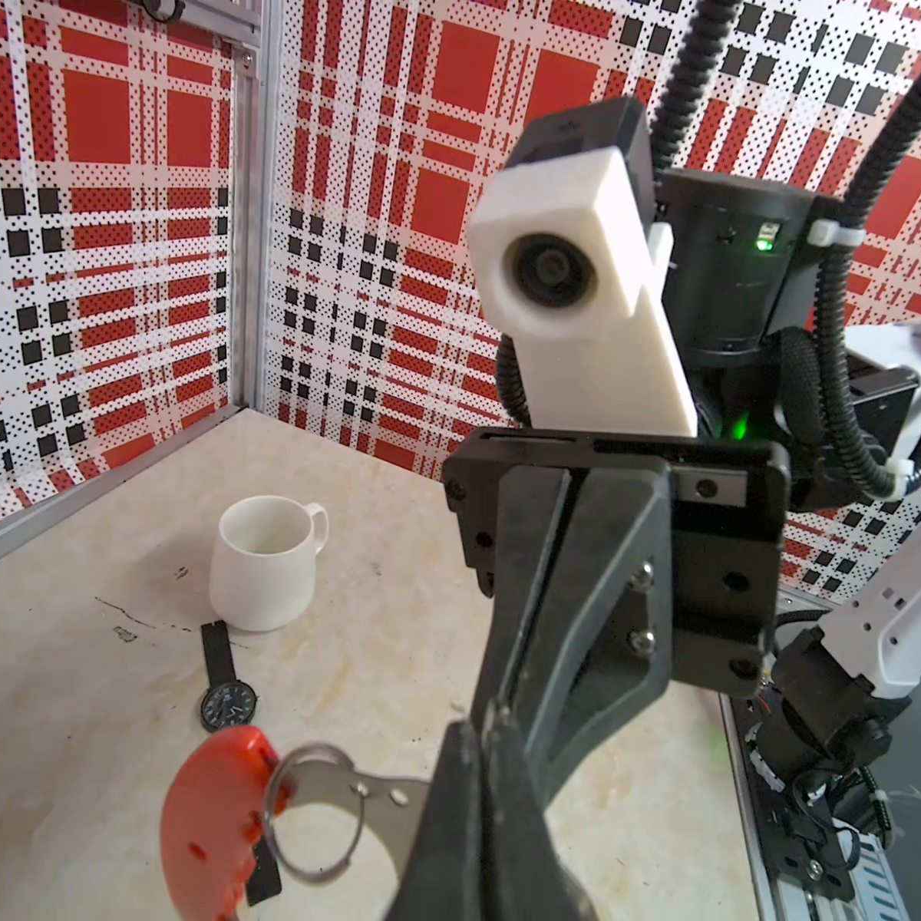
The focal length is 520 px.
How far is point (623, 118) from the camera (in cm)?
11.2
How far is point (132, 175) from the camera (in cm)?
54.0
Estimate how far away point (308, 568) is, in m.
0.482
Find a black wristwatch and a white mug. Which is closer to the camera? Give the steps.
Black wristwatch: pixel (226, 708), depth ~ 41.0 cm
White mug: pixel (272, 532), depth ~ 50.5 cm
Depths: 41.0 < 50.5
Closer: black wristwatch
